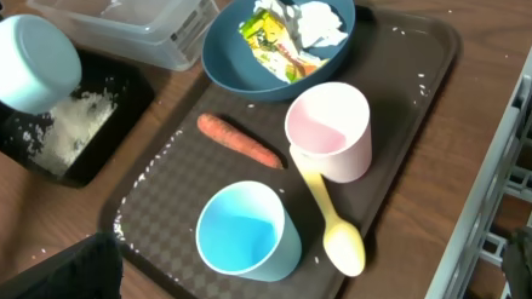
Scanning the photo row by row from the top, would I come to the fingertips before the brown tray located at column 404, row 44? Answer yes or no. no
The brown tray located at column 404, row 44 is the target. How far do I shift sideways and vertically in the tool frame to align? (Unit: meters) right 0.118 m, down 0.045 m
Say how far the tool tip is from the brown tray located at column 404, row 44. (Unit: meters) 0.423 m
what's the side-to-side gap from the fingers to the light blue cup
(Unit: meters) left 0.053 m
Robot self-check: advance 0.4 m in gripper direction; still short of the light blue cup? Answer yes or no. no
